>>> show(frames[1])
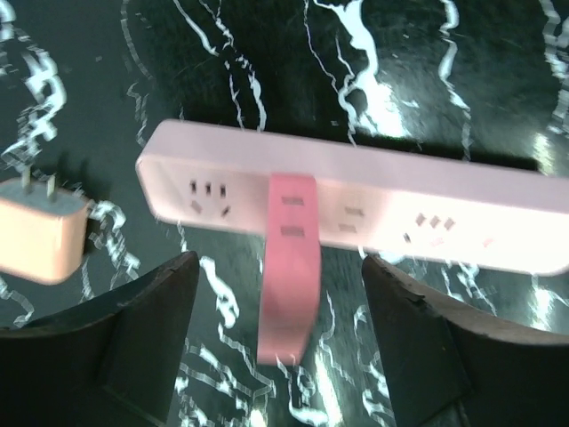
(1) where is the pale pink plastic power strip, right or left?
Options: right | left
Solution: right
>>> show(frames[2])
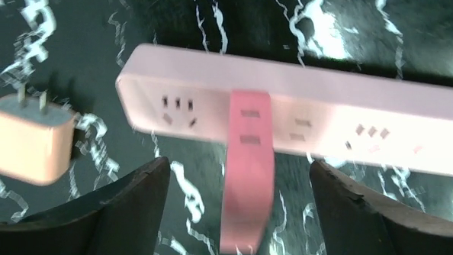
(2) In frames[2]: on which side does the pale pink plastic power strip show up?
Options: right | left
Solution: right
